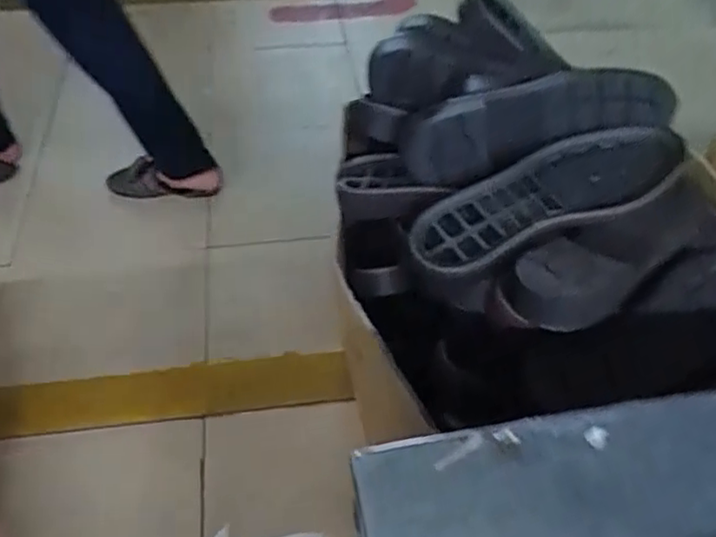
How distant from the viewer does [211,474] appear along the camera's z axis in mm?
1087

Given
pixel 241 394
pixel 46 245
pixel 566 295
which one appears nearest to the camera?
pixel 566 295

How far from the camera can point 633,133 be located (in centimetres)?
63.0

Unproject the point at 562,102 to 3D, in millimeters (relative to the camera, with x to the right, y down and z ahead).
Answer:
(190, -155, 606)

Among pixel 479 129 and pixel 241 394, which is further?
pixel 241 394

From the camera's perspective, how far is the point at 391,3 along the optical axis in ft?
5.978

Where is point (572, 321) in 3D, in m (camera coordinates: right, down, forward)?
(0.175, 0.044, 0.533)

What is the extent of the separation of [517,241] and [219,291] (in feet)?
2.980

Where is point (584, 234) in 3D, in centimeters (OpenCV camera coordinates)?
(20.3, -3.1, 58.6)

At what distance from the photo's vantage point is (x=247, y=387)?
45.31 inches

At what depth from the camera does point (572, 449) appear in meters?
0.339

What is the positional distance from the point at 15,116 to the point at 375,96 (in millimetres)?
1278

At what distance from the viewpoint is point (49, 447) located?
1060 millimetres

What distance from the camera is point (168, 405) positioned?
112.0cm

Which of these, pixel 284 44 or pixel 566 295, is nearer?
pixel 566 295

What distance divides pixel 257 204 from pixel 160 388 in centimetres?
41.0

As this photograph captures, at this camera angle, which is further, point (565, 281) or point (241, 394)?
point (241, 394)

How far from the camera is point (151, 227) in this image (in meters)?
1.450

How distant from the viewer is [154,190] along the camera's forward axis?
4.679 ft

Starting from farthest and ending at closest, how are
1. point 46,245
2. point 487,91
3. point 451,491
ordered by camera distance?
1. point 46,245
2. point 487,91
3. point 451,491

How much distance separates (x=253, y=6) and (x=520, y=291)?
4.899 ft

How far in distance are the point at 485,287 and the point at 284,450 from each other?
615 millimetres

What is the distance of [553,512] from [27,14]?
4.811 ft
